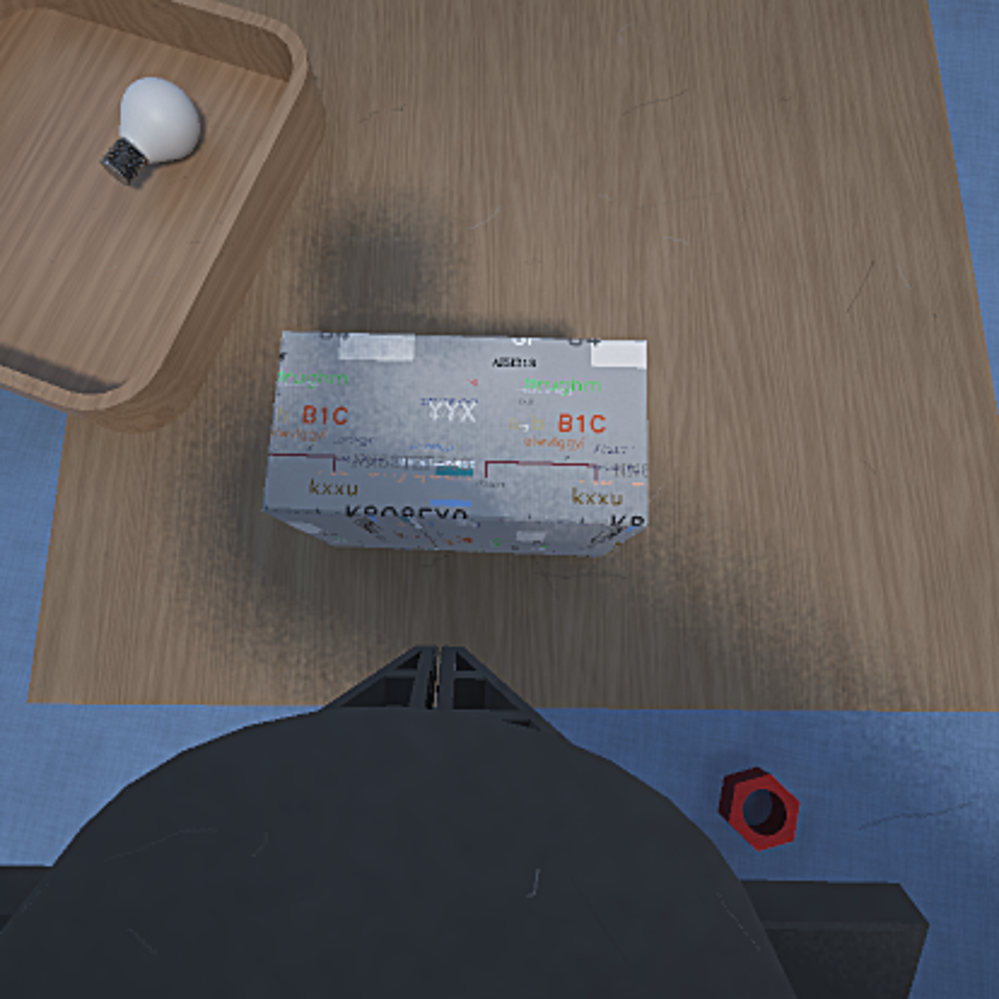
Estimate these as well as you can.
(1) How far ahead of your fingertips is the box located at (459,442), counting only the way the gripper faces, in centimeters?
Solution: 2.9 cm
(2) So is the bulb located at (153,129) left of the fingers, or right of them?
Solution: Left
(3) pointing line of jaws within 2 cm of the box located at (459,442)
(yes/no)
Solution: No
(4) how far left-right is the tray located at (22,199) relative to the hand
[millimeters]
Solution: Left by 170 mm
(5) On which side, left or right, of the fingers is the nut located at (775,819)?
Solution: Right
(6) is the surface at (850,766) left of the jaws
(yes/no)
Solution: No
